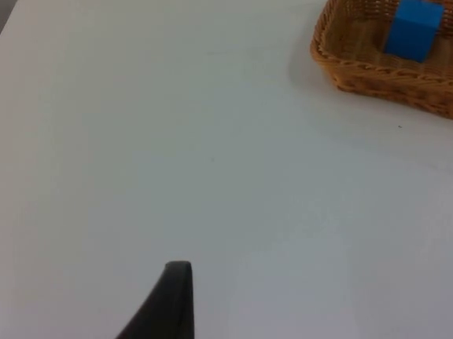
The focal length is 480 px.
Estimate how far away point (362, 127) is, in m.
0.54
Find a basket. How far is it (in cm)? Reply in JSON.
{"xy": [352, 28], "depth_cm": 63.4}
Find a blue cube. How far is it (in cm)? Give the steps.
Position in the image: (417, 20)
Edge pixels: (405, 58), (423, 0)
Size in the image = √((423 - 405)² + (58 - 0)²) = 61 px
True size ≈ 7.0 cm
Depth = focal length · true size / size in the image = 480 · 7.0 / 61 = 55.1 cm
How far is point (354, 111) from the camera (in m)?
0.56
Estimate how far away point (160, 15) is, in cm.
70.1
